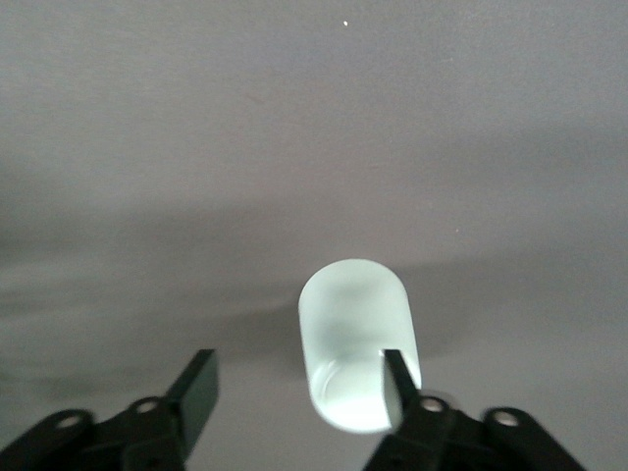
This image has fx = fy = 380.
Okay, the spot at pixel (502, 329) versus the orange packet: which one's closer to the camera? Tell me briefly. This image doesn't seem to have an orange packet in it.
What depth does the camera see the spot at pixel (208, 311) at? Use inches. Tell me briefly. It's 10.6 inches away.
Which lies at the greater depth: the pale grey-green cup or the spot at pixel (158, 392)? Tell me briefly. The spot at pixel (158, 392) lies farther out.
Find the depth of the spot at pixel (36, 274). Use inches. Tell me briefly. About 10.1 inches from the camera.
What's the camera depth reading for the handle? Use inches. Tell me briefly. I don't see the handle anywhere in the frame.
